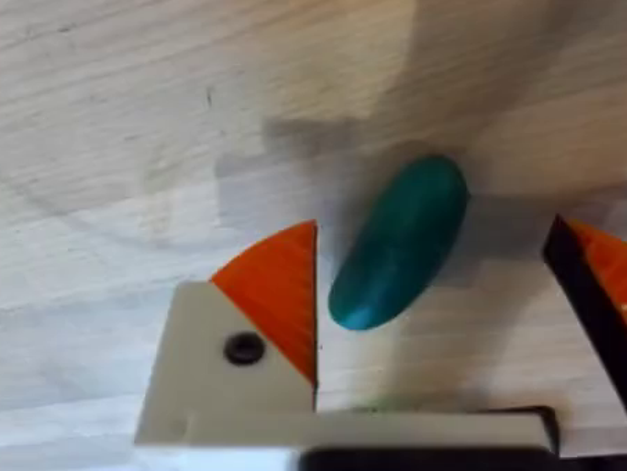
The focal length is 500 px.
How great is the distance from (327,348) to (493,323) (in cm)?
8.2

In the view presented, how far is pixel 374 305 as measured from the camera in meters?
0.20

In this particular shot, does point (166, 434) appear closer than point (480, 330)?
Yes

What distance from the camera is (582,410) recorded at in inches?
10.91

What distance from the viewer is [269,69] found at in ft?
0.55

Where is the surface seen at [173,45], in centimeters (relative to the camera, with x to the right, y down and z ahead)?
(-4.5, -6.2, 16.3)

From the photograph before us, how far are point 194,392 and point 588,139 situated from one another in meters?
0.15

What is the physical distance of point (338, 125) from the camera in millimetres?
177

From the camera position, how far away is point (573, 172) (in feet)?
0.60

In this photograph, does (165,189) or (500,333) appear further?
(500,333)

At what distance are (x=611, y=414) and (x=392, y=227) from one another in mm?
195

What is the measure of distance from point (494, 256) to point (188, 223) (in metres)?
0.13

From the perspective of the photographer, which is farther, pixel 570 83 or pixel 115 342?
pixel 115 342

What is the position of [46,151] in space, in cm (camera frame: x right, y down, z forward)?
(-10.3, -3.2, 19.3)

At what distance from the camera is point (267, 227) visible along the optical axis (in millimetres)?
209

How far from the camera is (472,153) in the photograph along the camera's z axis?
0.594 feet

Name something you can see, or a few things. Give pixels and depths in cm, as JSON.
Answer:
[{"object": "dark green vegetable", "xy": [399, 241], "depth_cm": 18.2}]

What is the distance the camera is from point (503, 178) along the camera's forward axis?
0.19 meters
